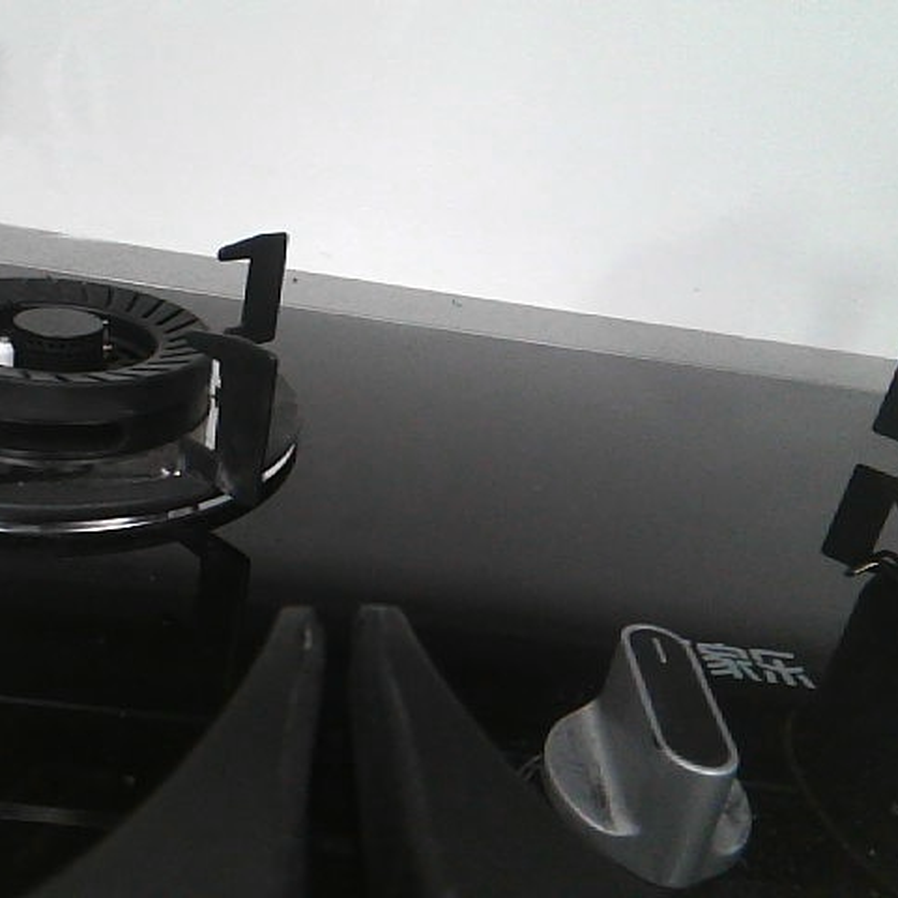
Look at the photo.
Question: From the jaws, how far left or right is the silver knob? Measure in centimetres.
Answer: 5.7 right

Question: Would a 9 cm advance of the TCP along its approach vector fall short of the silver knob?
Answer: no

